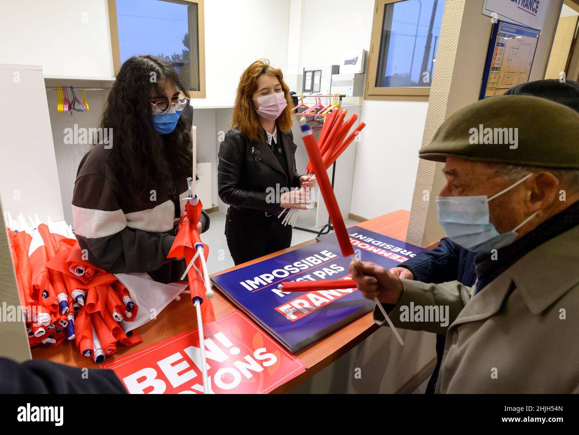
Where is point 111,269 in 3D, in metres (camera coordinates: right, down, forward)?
(-0.59, 0.17, 1.08)

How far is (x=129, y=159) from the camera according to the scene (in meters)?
1.12

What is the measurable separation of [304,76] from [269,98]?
3.74 meters

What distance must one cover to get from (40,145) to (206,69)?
2859 mm

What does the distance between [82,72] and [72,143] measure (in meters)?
0.76

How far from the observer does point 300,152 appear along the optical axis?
479cm

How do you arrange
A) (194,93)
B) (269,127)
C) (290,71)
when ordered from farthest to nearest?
(290,71) > (194,93) > (269,127)

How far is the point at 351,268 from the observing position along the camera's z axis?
1070mm

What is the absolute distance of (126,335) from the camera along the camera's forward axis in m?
1.03

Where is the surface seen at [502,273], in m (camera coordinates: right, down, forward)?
(0.53, 0.14, 0.81)

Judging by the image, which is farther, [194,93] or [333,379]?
[194,93]

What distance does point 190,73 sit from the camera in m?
4.41

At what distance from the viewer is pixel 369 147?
4666mm

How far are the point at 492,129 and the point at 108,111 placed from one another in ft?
4.07

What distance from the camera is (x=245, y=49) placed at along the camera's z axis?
15.6 ft

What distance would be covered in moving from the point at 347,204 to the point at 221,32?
3025 mm

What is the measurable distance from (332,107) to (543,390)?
379 cm

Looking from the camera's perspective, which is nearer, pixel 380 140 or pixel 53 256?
pixel 53 256

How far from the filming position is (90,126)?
12.0ft

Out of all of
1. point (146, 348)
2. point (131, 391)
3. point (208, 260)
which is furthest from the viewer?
point (208, 260)

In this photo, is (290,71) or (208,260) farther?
(290,71)

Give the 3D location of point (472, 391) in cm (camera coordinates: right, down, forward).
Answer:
(44, 42, 78)

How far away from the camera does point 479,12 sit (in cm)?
159
